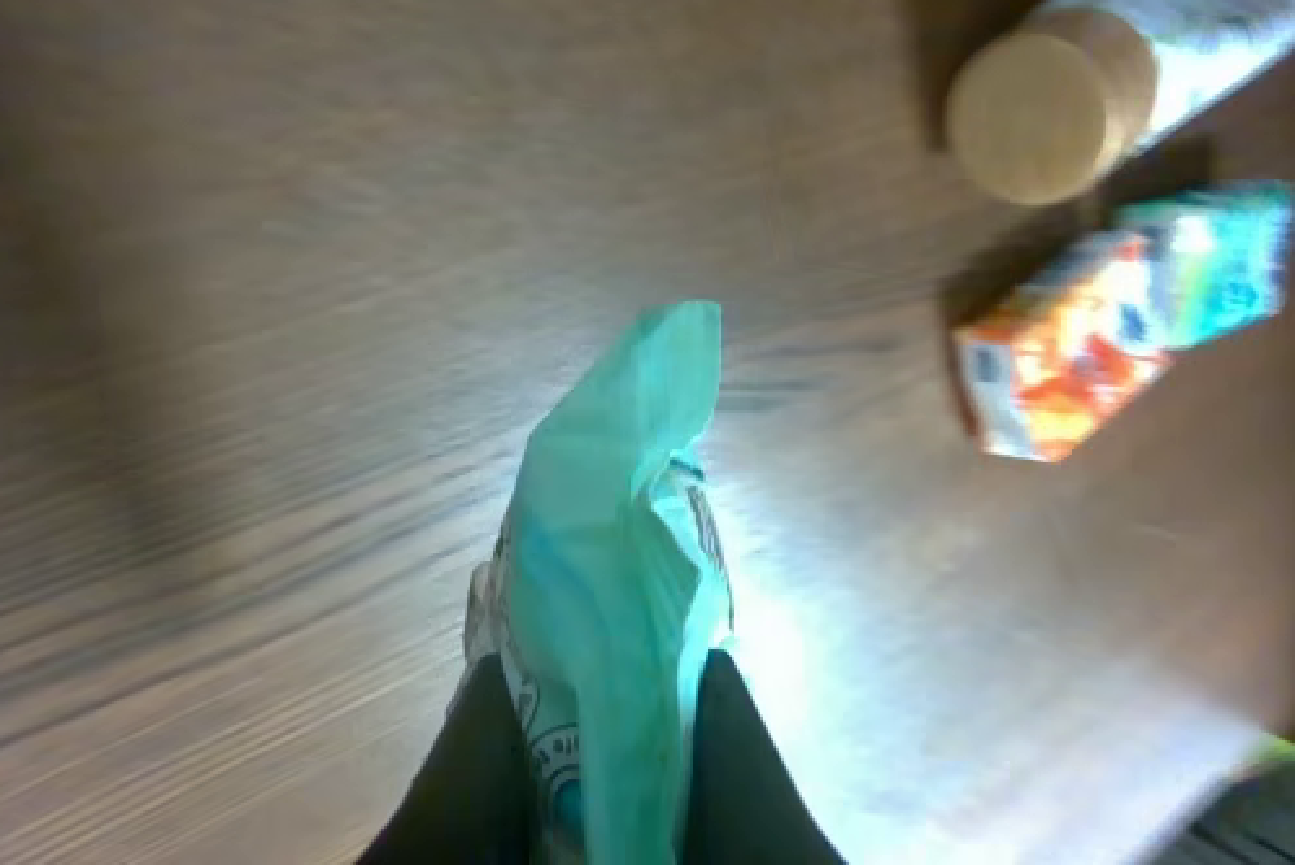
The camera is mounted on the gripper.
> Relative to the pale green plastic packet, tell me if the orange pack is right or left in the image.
right
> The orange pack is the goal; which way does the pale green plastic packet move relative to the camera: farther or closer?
farther
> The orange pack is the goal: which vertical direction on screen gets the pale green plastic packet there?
up
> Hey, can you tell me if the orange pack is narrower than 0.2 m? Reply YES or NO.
YES
